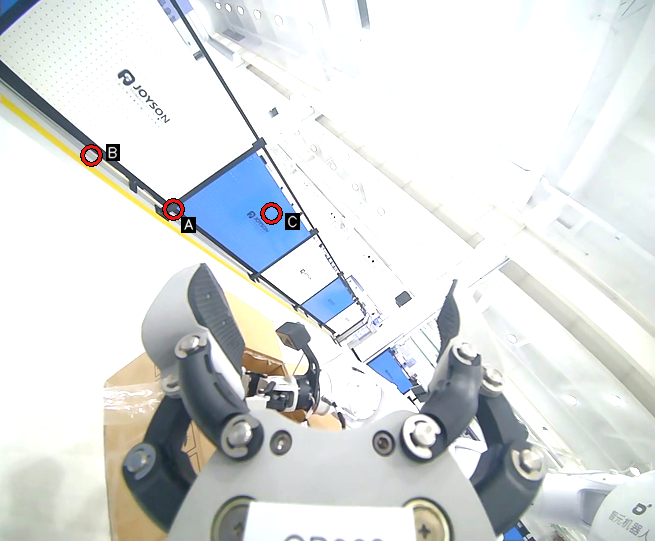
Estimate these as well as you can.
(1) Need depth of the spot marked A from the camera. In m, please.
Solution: 2.29 meters.
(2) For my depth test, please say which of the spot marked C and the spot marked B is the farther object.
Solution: The spot marked C.
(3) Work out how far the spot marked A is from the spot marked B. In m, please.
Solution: 0.70 meters.
